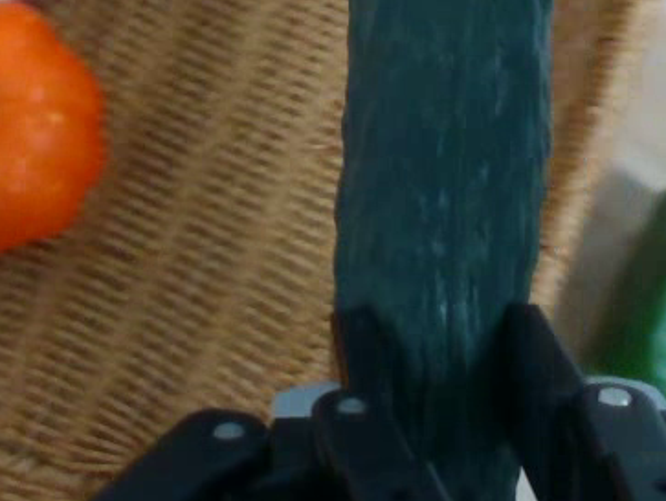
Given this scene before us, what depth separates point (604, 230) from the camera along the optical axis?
15.17 inches

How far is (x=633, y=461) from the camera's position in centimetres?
12.7

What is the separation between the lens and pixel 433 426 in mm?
184

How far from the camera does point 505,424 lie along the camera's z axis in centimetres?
18.7

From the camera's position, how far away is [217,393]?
1.195 ft

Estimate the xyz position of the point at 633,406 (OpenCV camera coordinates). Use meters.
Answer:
(0.039, 0.020, 0.149)

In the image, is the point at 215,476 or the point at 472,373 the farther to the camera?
the point at 472,373

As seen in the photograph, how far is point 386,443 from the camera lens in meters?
0.132

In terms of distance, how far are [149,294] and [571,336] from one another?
0.140 m

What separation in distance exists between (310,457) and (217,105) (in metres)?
0.251

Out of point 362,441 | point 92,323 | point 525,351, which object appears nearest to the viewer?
point 362,441

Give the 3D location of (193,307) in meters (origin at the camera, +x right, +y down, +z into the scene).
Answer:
(-0.047, 0.019, 0.369)

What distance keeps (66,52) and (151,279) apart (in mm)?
80

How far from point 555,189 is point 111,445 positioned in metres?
0.163

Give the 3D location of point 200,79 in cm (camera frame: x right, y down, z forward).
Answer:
(-4.6, -6.0, 38.3)

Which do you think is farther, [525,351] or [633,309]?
[633,309]

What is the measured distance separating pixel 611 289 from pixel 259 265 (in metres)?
0.117

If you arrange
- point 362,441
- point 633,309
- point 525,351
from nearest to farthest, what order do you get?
point 362,441
point 525,351
point 633,309

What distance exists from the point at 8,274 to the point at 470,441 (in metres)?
0.225

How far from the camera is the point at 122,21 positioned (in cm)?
38.6

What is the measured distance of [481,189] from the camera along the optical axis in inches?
7.25

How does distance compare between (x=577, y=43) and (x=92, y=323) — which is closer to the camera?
(x=577, y=43)

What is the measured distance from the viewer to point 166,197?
1.232 feet
